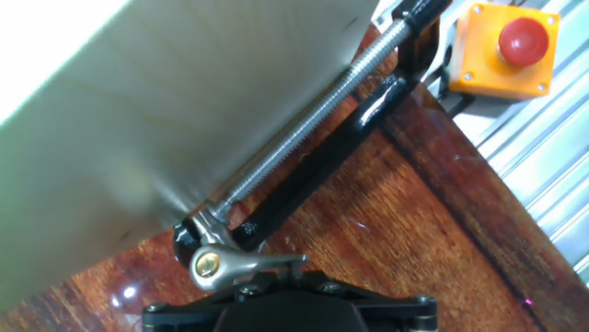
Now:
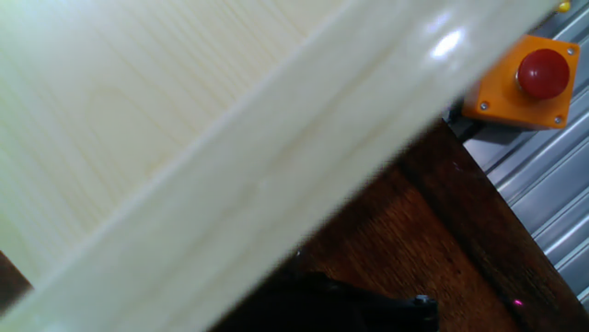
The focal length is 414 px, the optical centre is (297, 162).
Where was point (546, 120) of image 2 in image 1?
[530, 88]
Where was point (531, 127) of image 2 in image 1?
[518, 97]
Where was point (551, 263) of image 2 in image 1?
[545, 233]
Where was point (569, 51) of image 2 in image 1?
[549, 20]
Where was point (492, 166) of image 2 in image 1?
[484, 140]
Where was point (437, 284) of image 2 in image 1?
[432, 256]
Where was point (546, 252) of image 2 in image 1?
[539, 222]
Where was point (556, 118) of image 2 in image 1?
[540, 86]
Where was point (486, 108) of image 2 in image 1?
[470, 78]
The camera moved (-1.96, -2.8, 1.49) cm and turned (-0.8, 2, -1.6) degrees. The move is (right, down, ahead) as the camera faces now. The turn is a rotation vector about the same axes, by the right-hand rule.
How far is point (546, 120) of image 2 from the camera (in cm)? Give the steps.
Match in image 1: (530, 88)
Lens distortion: small
With the camera's turn undone = (530, 88) rotated by (0.8, -2, 1.6) degrees = (514, 90)
Disparity in x = 514 - 546 = -32 px
Pixels from centre = 514 - 297 = 217 px
Depth = (focal length * move right - pixels from centre * move ahead) / disparity = (414 * (-1.96) - 217 * 1.49) / (-32) = (-811.44 - 323.33) / (-32) = -1134.77 / (-32) = 35.5 cm
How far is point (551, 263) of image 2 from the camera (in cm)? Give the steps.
Match in image 1: (545, 233)
Lens distortion: small
With the camera's turn undone = (545, 233) rotated by (0.8, -2, 1.6) degrees = (523, 232)
Disparity in y = 232 - 263 = -31 px
Pixels from centre = 232 - 162 = 70 px
Depth = (focal length * move down - pixels from centre * move ahead) / disparity = (414 * (-2.8) - 70 * 1.49) / (-31) = (-1159.2 - 104.3) / (-31) = -1263.5 / (-31) = 40.8 cm
